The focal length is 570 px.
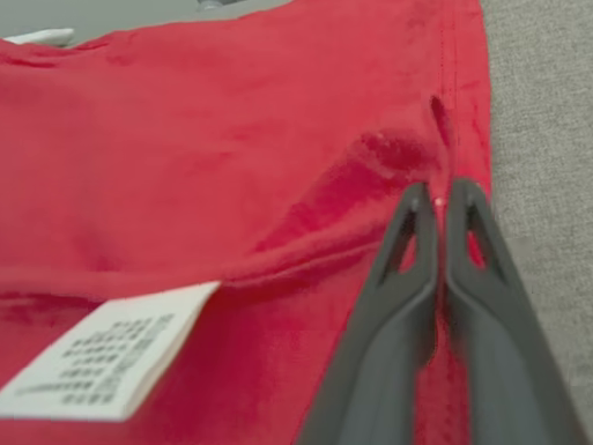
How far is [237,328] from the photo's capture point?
0.492ft

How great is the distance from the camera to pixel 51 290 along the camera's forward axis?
6.87 inches

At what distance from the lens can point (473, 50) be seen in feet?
0.634

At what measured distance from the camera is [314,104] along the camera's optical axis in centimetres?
20.2

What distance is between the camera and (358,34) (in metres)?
0.217

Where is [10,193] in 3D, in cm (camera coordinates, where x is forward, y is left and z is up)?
(22.4, 9.8, 1.1)

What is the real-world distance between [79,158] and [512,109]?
156 millimetres

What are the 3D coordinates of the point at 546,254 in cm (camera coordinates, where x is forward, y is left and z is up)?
(13.8, -6.3, -0.9)

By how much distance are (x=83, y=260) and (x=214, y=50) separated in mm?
106

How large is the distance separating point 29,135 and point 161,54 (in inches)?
2.39

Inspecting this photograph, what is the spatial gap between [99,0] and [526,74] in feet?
1.974

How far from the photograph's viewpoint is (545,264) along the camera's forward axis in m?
0.137

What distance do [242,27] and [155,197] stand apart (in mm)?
97

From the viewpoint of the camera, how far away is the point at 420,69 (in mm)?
189

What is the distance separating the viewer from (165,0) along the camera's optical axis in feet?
2.149

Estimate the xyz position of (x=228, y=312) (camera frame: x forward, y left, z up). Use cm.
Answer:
(15.4, 1.6, -2.2)

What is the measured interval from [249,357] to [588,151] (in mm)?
108

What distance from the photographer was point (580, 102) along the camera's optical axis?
166 millimetres
